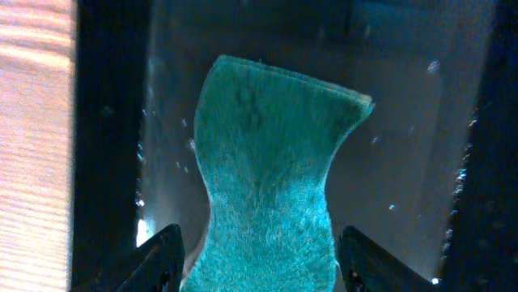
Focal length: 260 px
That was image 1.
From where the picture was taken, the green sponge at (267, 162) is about 10.7 centimeters away.
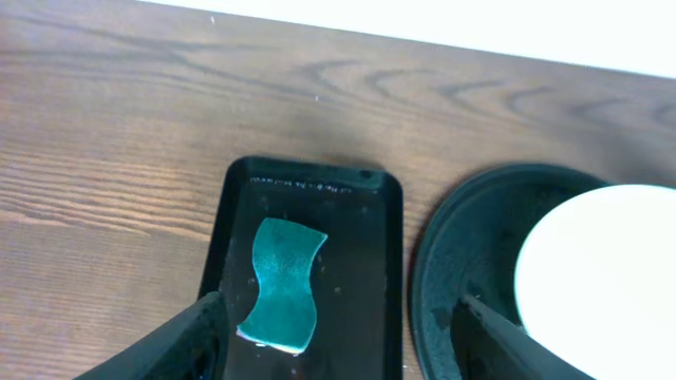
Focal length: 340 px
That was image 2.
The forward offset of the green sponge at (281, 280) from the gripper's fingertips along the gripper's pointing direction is 18.2 centimeters.
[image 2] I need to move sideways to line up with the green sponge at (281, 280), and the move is 5.5 centimeters left.
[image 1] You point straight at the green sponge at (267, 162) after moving 0.4 centimeters right and 1.9 centimeters up.
